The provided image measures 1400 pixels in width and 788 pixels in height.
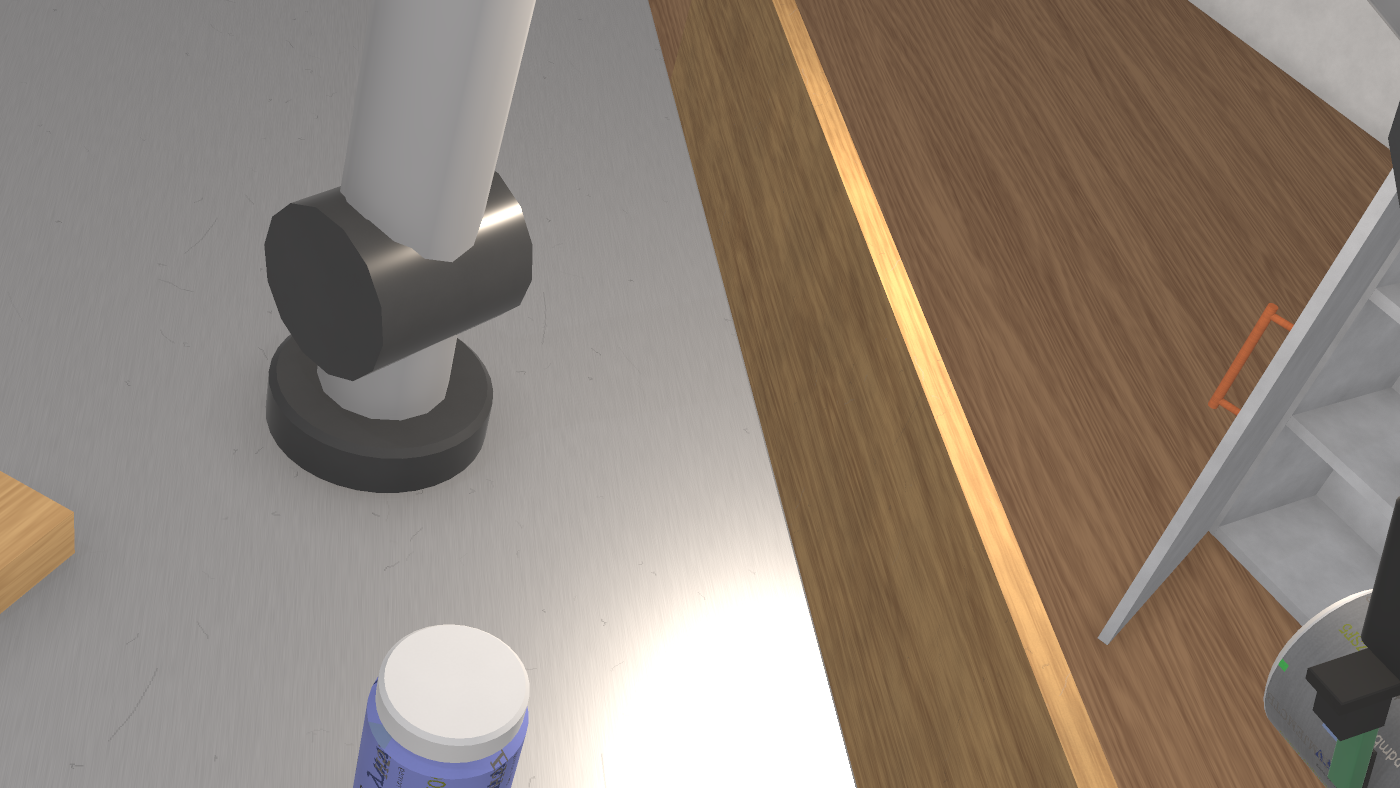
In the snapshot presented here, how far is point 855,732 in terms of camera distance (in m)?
0.921

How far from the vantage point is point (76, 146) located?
3.403ft

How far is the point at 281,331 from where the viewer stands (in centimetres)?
94.8

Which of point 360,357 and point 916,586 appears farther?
point 916,586

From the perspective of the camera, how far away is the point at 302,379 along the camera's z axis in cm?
86.9

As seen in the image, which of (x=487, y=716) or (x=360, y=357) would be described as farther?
(x=360, y=357)

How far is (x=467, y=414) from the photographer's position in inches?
34.66

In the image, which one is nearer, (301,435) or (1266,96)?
(301,435)

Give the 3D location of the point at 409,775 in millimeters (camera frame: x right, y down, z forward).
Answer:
(-113, 148, 595)

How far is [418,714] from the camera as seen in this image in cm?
58.9

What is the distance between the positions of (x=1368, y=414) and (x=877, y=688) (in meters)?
1.283

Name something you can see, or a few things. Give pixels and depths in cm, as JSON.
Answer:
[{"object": "jar", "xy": [445, 713], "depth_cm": 59.3}]

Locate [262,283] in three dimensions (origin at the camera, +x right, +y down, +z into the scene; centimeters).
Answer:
(-27.9, -7.0, 97.8)

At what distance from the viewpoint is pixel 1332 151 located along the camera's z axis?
3.030 meters

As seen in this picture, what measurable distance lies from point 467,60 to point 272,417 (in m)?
0.265

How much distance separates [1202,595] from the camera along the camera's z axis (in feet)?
6.327

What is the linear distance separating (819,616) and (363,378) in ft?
1.114

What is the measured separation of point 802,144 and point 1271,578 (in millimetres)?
1159
